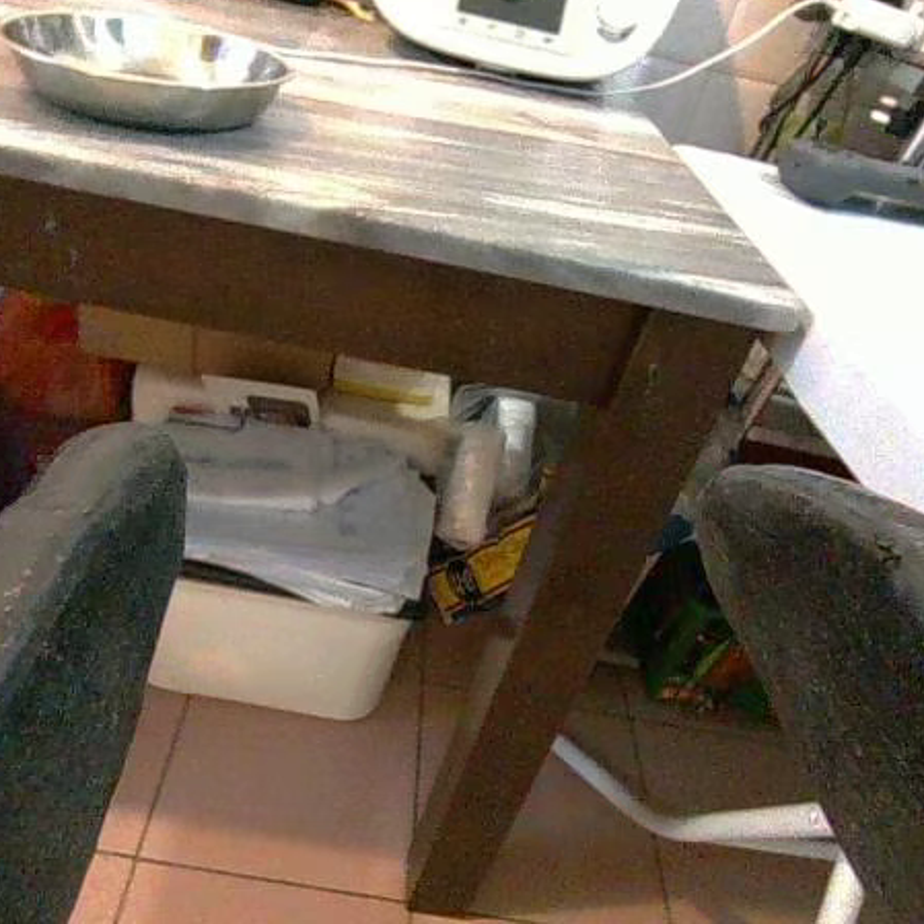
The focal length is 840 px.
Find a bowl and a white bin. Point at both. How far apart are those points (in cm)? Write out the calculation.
Bowl: pixel (178, 91), depth ≈ 40.6 cm
White bin: pixel (272, 651), depth ≈ 94.7 cm
Gap across the image ≈ 41.8 cm
Depth gap = 94.7 - 40.6 = 54.1 cm
Total distance = √(gap across the image² + depth gap²) = √(41.8² + 54.1²) = 68.4 cm
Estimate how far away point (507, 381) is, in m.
0.49
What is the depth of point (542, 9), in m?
0.72
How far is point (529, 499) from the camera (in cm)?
104.2
